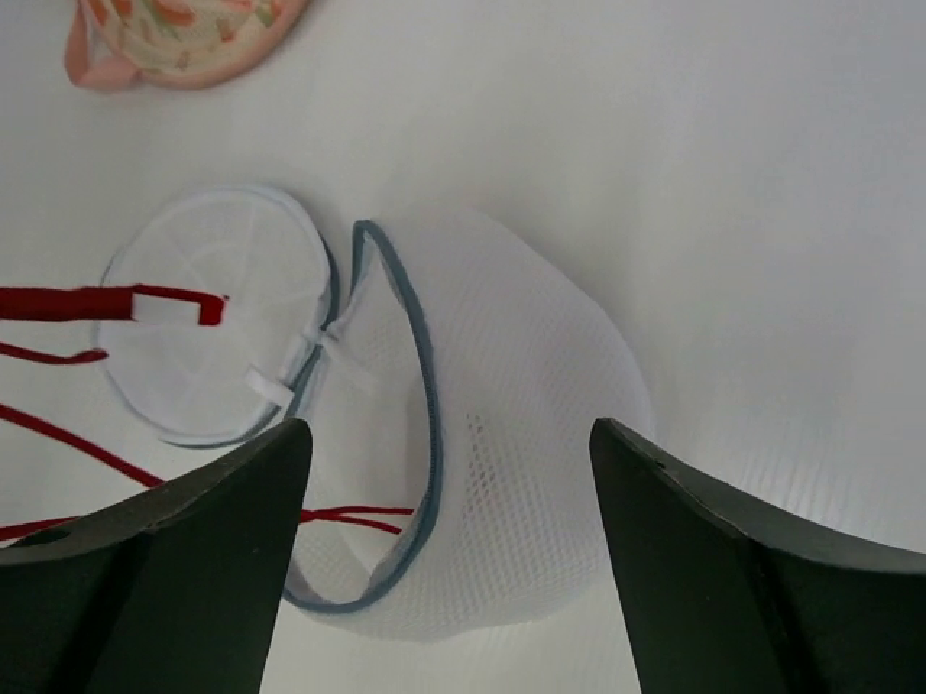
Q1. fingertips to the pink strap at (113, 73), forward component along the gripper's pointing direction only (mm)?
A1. 308mm

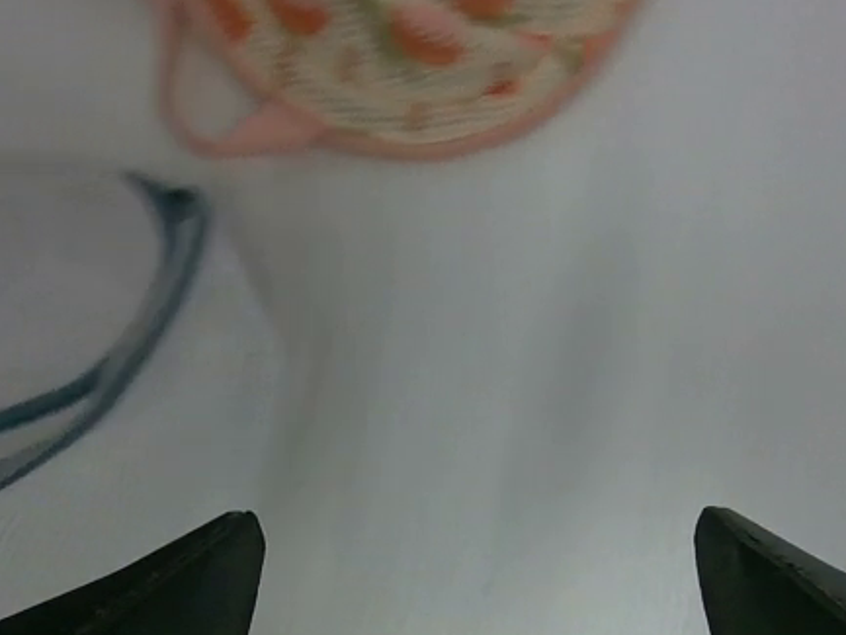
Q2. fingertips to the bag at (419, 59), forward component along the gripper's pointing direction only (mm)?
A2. 208mm

